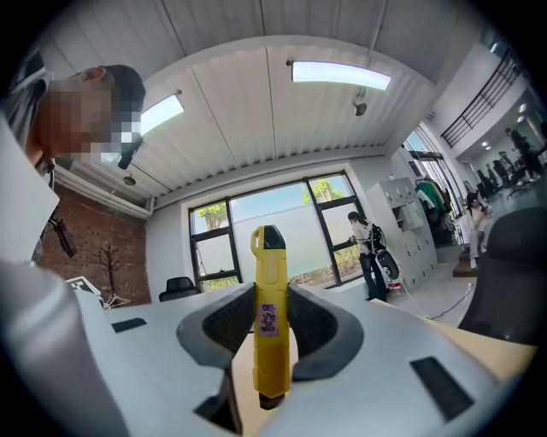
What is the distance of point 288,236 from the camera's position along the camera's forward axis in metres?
2.475

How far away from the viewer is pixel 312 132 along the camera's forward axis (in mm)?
1911

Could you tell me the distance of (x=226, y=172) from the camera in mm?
2437

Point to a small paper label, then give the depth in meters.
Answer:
[267, 321], 0.095 meters

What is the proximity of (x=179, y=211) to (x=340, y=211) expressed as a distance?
3415mm

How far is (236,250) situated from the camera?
2.439 m

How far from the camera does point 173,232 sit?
92.51 inches

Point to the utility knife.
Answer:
(269, 265)

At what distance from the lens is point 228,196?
2739 millimetres

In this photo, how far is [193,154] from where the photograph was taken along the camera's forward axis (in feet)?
5.872

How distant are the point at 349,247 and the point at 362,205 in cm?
92.1

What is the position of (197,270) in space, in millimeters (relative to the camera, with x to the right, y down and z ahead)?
(-1507, 961, 2416)

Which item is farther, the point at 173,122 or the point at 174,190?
the point at 174,190

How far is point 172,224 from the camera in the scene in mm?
2405

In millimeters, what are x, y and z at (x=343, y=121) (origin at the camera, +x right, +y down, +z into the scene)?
(1249, -1761, 1708)

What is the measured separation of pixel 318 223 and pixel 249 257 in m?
1.516

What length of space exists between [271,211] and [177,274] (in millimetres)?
2274

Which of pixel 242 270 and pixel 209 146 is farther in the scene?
pixel 242 270
